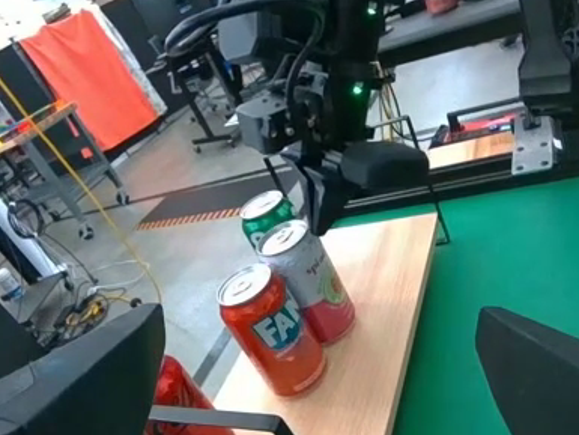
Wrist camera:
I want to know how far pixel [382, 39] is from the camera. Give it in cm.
110 cm
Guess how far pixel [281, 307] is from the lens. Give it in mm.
420 mm
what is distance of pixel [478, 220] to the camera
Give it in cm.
64 cm
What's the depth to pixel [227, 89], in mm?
4837 mm
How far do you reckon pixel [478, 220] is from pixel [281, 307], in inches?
14 in
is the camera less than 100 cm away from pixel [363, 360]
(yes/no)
yes
